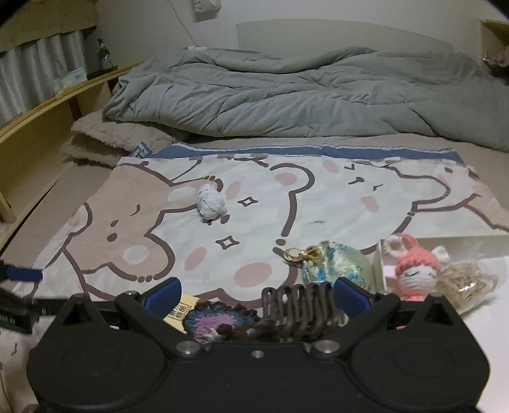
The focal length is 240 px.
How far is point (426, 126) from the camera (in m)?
0.58
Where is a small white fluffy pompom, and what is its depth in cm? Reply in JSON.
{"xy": [211, 205], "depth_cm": 38.6}
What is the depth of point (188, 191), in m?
0.48
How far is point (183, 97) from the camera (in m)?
0.64
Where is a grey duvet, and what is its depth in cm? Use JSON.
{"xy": [356, 91], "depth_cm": 64.1}
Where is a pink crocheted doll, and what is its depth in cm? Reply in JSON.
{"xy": [417, 267], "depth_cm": 20.8}
